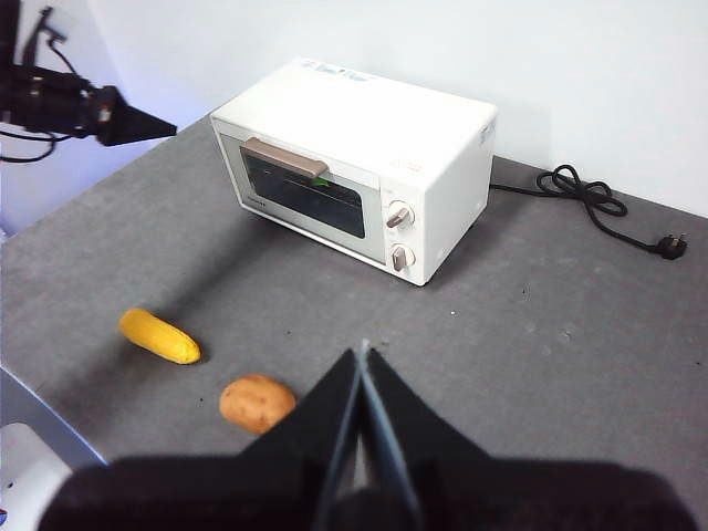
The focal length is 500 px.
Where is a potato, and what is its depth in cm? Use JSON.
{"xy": [254, 403], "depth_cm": 56.6}
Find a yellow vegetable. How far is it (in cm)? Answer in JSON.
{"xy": [138, 325], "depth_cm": 67.4}
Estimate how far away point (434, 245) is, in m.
0.675
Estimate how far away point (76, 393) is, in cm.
64.8
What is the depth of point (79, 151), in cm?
151.8
